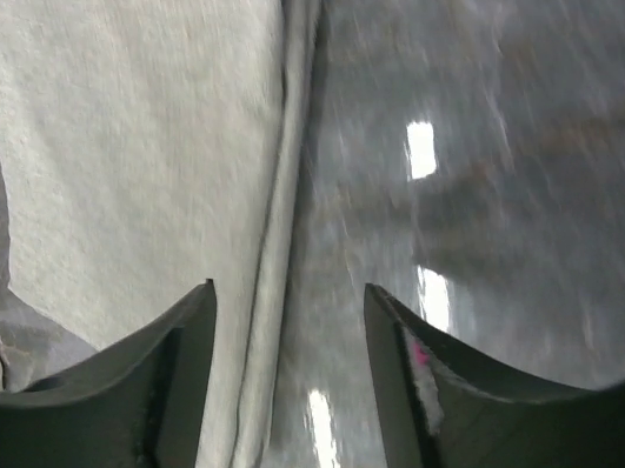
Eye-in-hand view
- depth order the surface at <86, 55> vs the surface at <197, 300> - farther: the surface at <86, 55>
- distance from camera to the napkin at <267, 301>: 0.204 m
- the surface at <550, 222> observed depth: 0.134 m
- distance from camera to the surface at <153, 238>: 0.245 m
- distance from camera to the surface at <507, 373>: 0.080 m
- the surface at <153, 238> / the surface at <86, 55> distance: 0.102 m
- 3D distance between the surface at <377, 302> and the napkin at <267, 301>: 0.084 m
